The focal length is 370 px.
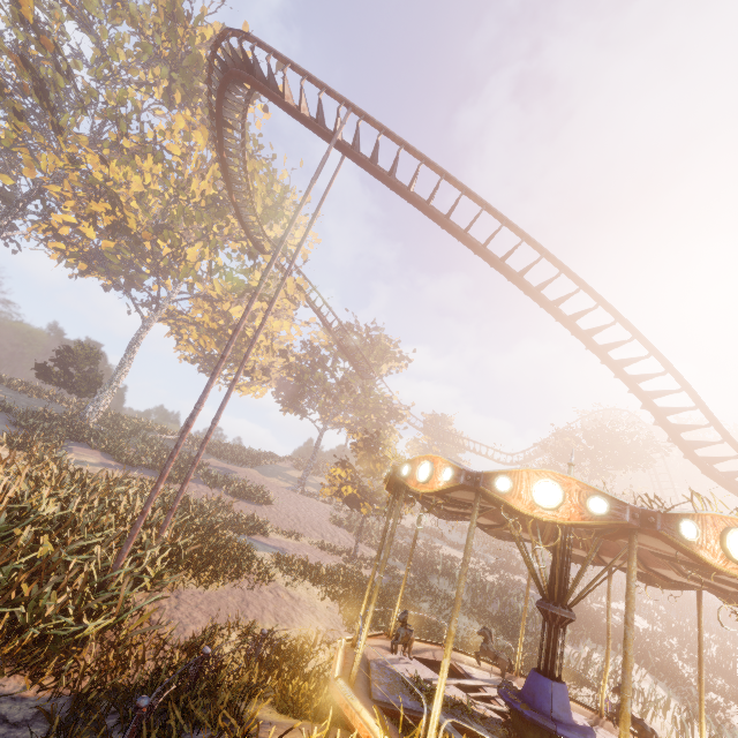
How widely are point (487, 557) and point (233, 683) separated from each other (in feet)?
111

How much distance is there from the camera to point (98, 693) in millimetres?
5688

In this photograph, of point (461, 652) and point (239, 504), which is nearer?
point (461, 652)

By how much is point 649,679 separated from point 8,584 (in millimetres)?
27592

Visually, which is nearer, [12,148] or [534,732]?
[534,732]

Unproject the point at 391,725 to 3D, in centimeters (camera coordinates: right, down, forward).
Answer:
(32, 507, 524)

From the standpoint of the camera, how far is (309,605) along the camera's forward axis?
38.5 feet

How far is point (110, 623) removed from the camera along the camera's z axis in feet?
23.2

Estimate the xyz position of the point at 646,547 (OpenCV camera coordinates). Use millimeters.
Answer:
(3990, 2563, 5309)

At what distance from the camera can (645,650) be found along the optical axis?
22688mm

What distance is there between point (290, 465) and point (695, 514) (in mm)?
48667

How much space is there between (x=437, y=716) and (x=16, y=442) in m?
23.7

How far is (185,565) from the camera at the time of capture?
32.8ft

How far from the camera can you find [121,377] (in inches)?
1315

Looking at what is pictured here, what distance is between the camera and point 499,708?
294 inches

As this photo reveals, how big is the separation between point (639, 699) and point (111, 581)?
77.2ft

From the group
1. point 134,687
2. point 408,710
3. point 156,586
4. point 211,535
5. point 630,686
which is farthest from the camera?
point 211,535

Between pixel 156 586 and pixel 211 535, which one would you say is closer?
pixel 156 586

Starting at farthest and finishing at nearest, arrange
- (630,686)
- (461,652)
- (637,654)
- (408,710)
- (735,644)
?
(735,644)
(637,654)
(461,652)
(408,710)
(630,686)

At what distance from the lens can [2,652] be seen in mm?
5543

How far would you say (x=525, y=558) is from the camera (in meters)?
7.67

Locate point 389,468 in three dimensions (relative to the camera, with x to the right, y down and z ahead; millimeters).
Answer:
(443, 2192, 8109)

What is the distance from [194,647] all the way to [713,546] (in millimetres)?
8736
